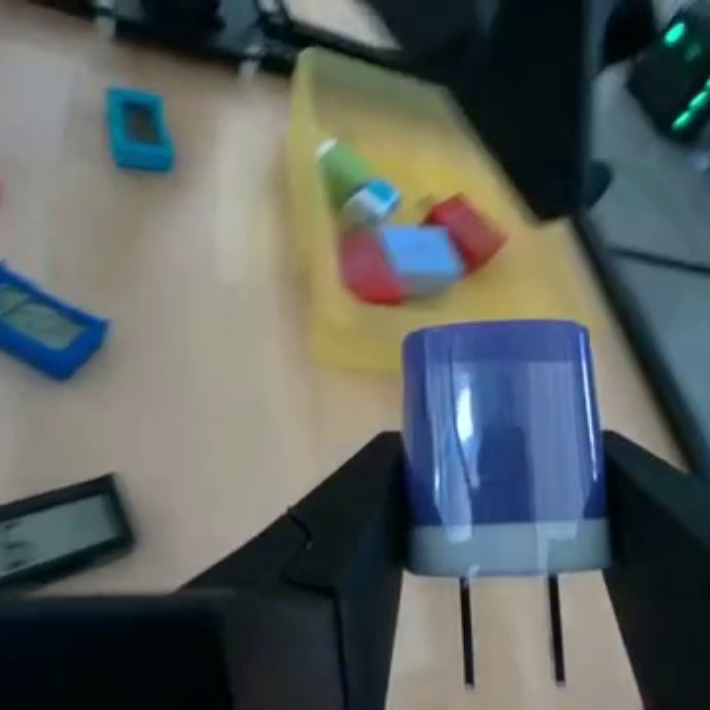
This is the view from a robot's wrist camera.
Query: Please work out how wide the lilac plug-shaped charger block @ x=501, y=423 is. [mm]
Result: about 27 millimetres
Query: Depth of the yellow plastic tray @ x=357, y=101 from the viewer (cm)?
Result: about 53.1 centimetres
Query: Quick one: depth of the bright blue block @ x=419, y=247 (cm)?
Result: about 45.2 centimetres
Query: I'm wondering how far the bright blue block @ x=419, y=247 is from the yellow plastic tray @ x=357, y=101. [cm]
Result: about 16.4 centimetres
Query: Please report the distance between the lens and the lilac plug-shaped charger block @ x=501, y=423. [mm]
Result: about 86 millimetres
